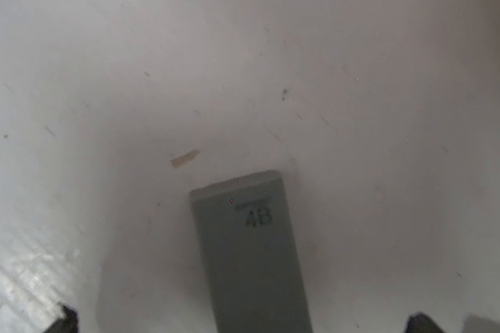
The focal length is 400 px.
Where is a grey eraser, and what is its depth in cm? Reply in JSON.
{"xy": [240, 213], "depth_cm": 10.2}
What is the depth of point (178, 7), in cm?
10.7
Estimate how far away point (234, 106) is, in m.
0.110
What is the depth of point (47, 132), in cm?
10.4
